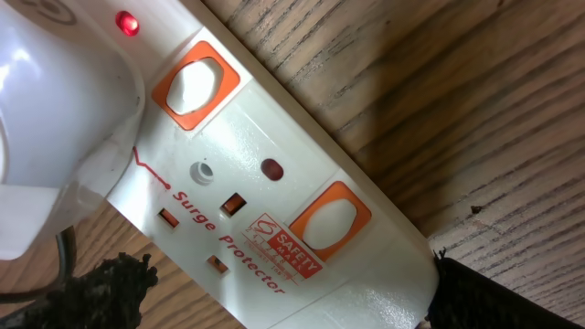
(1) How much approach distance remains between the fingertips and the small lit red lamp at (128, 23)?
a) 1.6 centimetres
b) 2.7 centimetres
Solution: a
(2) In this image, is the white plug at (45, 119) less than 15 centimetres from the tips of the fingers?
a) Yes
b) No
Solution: a
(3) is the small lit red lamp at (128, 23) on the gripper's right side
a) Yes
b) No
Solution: b
